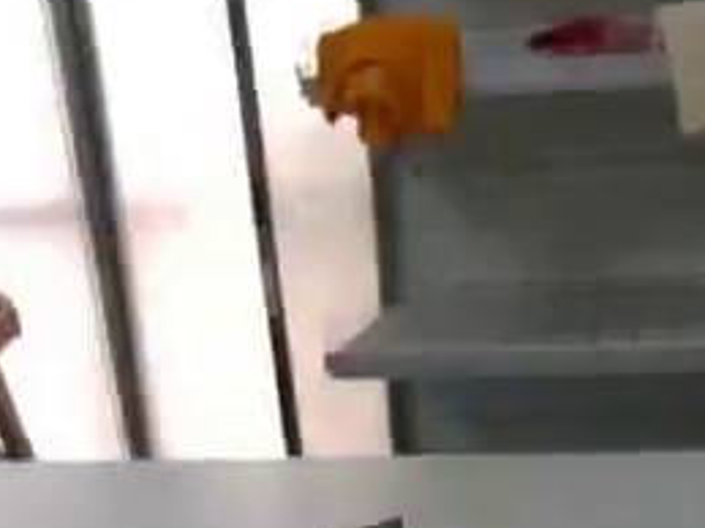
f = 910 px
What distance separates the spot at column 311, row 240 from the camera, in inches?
About 73.3 in from the camera.
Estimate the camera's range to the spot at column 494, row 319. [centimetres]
Somewhere near 131.9 cm.
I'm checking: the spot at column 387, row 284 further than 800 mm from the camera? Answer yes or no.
yes
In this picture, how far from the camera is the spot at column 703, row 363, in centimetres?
Roughly 107.2 cm from the viewpoint.
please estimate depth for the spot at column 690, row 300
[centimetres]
128.4 cm from the camera.
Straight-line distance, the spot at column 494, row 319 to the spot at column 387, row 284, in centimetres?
Just about 31.3 cm.
